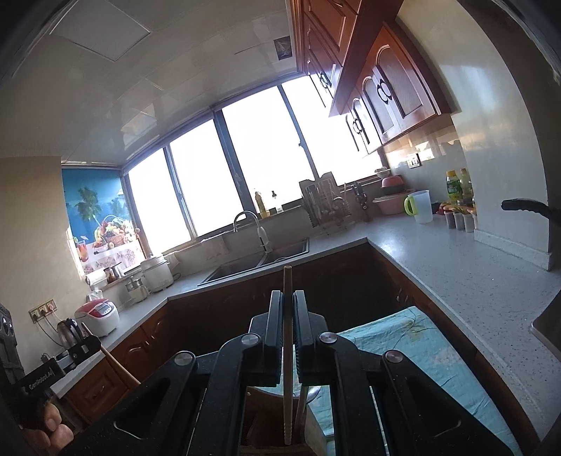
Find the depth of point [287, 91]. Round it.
About 1.7 metres

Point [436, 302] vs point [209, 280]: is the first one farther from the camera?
No

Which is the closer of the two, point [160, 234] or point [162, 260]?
Point [162, 260]

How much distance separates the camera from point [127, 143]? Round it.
About 1.6 metres

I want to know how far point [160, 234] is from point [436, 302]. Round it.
About 2.4 metres

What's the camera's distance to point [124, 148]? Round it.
About 1.7 metres

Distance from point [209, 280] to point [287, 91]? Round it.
About 1.8 metres

